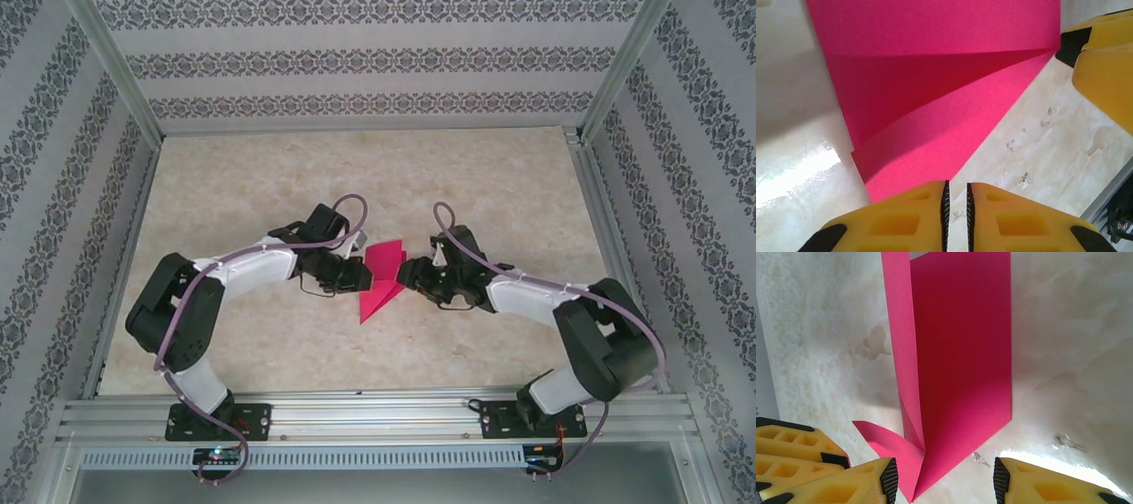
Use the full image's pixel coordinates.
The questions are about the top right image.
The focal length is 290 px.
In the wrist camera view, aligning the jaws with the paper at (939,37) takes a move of 0.9 cm to the left and 3.4 cm up.
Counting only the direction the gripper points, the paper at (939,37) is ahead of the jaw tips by 6.7 cm.
